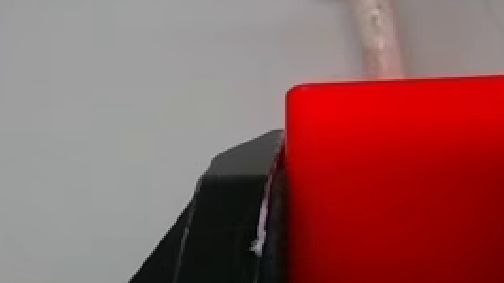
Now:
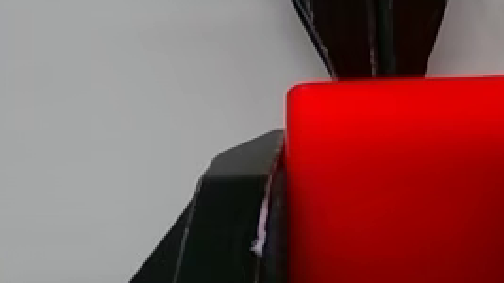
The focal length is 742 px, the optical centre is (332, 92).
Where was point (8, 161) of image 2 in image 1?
[16, 149]
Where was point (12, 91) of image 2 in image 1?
[21, 80]
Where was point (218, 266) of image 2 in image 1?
on the gripper
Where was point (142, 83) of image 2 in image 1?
[149, 75]
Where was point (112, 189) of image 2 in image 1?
[117, 178]
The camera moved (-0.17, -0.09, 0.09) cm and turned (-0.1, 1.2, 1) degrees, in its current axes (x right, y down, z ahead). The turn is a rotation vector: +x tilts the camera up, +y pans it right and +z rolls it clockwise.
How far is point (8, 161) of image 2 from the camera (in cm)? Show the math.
In image 1: (16, 149)
Lens distortion: small
With the camera's turn undone = (16, 149) rotated by (0.1, -1.2, -1) degrees = (-1, 154)
Disparity in x = -1 - 8 = -9 px, too small to triangulate
Estimated depth ~ 10.5 cm
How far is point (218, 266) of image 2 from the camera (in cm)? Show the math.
In image 1: it moves with the camera, so can't triangulate
Estimated depth ~ 6.6 cm
